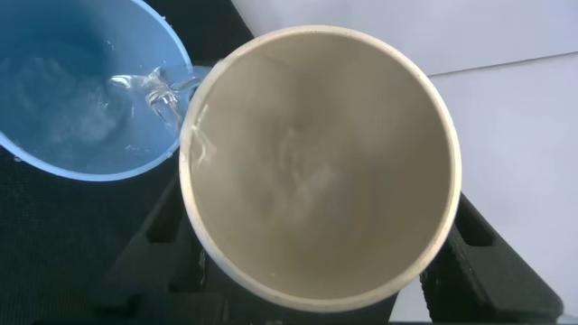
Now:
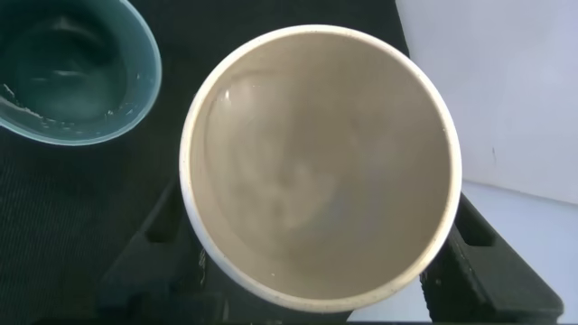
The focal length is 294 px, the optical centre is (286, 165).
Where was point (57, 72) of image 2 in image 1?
out of view
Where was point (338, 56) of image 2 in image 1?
moved
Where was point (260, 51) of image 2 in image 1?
moved
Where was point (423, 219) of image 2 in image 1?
on the gripper
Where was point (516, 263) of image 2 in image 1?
on the gripper
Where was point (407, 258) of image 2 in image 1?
on the gripper
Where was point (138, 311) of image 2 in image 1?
on the gripper
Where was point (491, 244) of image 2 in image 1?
on the gripper
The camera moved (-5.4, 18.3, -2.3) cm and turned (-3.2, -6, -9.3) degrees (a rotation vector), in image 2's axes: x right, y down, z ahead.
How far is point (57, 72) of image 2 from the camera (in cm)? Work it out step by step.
Same point in image 1: out of view, so can't triangulate
Estimated depth: about 18.8 cm
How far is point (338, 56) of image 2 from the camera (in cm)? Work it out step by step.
Same point in image 1: it moved, so can't triangulate
Estimated depth: about 9.1 cm
